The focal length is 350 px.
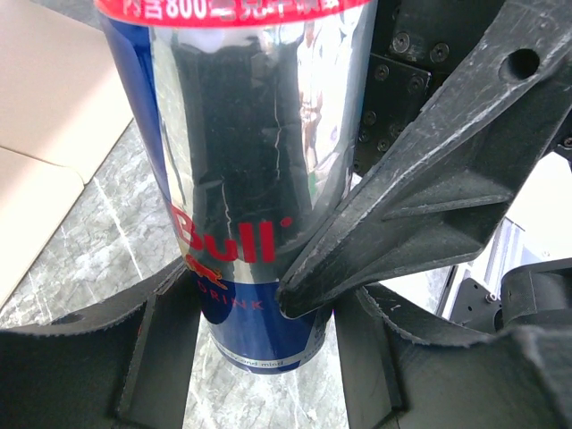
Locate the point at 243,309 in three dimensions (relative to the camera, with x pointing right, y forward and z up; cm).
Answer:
(-1.2, 10.4, -2.8)

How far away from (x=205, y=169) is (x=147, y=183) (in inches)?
13.26

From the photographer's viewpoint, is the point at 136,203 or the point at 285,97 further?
the point at 136,203

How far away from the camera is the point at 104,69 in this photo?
0.42 meters

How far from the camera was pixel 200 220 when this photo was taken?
3.31 inches

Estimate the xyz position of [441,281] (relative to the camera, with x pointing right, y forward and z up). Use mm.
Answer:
(206, 455, -84)

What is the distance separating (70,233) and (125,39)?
314 mm

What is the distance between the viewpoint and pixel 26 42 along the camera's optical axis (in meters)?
0.40

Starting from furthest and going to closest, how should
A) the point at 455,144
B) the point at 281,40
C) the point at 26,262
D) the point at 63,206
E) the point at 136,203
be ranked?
the point at 136,203
the point at 63,206
the point at 26,262
the point at 455,144
the point at 281,40

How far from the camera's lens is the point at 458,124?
0.264ft

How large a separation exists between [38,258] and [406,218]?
321mm

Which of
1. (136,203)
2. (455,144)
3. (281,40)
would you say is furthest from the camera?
(136,203)

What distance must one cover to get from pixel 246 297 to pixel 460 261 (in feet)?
0.23

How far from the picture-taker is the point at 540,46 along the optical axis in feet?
0.25

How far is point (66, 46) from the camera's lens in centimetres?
42.0

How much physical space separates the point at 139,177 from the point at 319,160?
35.0 cm

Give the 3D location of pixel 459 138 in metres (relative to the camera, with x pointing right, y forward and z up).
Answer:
(0.041, 0.081, 0.018)

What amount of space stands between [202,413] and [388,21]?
292 millimetres

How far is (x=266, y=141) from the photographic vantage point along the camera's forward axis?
69 mm

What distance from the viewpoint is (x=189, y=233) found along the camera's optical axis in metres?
0.09

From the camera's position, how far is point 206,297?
0.11m

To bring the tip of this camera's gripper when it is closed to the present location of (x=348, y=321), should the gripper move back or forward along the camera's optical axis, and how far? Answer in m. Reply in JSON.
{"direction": "back", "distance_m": 0.039}

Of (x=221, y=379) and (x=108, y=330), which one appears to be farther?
(x=221, y=379)

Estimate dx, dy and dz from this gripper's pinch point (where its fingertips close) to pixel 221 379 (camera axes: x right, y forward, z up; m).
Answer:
(-0.048, 0.147, -0.121)

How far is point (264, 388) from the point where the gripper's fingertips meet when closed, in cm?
20.4

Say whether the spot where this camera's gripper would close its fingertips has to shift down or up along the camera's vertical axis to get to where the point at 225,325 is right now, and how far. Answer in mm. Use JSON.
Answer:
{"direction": "down", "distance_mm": 18}

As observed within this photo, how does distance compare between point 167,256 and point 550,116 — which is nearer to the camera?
point 550,116
